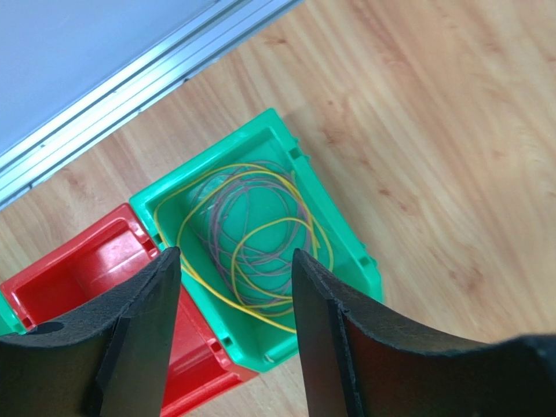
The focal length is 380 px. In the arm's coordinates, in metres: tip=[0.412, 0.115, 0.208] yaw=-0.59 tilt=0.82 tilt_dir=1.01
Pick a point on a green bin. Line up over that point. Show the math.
Green bin: at (201, 157)
Spot straight below the gripper: (245, 220)
Offset right in the image ≈ -0.029 m
Offset up in the image ≈ 0.050 m
Image right, in the arm's axes = (cos(yaw), sin(yaw)) = (cos(-0.59), sin(-0.59)) = (0.831, -0.556)
Image up, in the arm's axes = (-sin(yaw), cos(yaw)) = (0.556, 0.831)
Move = offset right * image right + offset up * image up = -0.029 * (0.831, -0.556) + 0.050 * (0.556, 0.831) = (0.004, 0.058) m
New position = tip + move = (0.412, 0.115) + (0.004, 0.058) = (0.416, 0.173) m
Length of the move = sqrt(0.004^2 + 0.058^2) = 0.058 m
Lined up before moving (within 0.02 m)? 0.058 >= 0.02, so no
